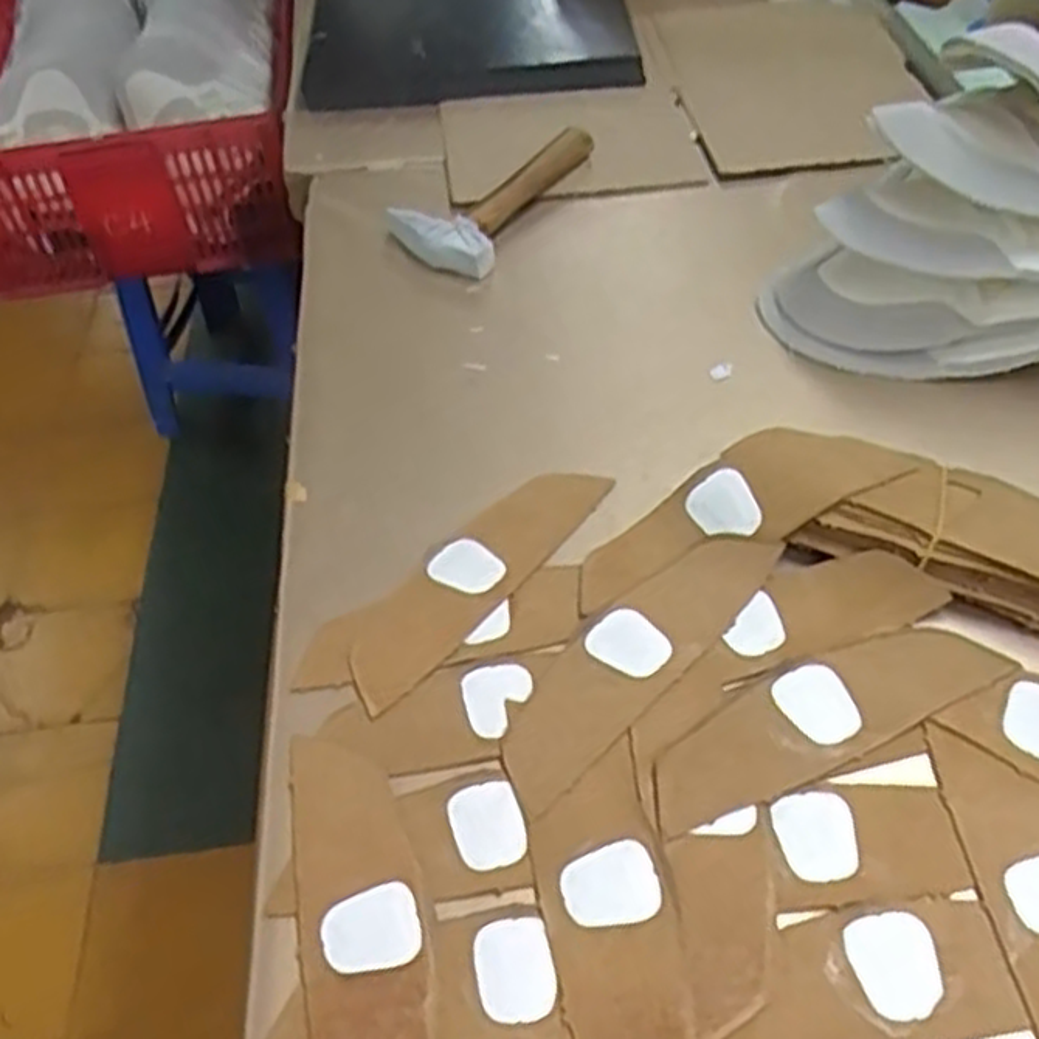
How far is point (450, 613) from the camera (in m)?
0.55
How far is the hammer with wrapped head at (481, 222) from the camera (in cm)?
79.2
